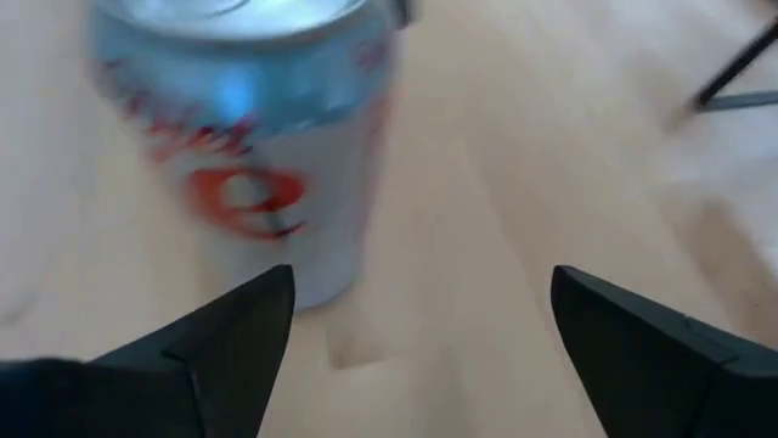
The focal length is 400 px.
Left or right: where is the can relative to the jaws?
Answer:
Left
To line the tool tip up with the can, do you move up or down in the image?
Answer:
Up
